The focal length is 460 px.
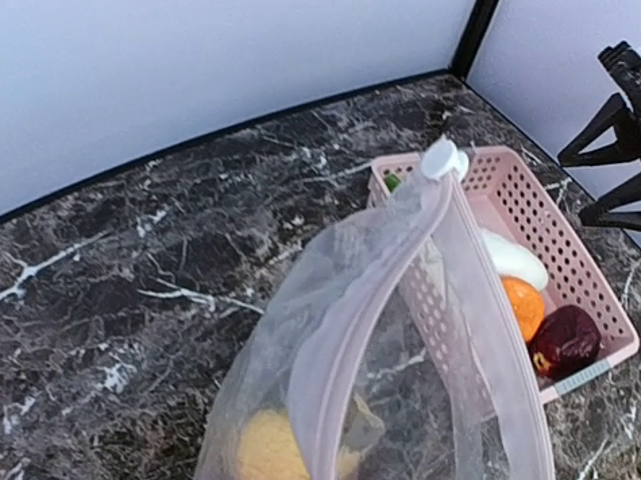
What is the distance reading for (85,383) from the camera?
37.4 cm

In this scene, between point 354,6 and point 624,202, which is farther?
point 354,6

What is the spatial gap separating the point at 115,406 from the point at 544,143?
2.604 ft

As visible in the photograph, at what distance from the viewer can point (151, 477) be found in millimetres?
336

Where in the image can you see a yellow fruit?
(266, 453)

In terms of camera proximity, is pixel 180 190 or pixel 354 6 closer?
pixel 180 190

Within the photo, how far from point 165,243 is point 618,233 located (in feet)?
2.118

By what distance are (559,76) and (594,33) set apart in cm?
10.7

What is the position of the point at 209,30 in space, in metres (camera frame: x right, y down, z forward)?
(-0.132, -0.252, 0.507)

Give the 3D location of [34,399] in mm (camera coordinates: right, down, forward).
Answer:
(-265, 145, 353)

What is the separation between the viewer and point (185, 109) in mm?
572

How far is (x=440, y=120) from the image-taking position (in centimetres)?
69.9

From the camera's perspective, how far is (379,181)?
0.472 meters

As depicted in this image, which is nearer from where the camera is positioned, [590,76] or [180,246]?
[180,246]

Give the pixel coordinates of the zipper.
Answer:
(365, 325)

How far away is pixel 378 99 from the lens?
70.5 centimetres

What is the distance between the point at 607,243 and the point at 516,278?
27.0 centimetres

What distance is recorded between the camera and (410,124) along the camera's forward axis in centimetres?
67.8

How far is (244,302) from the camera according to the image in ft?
1.486
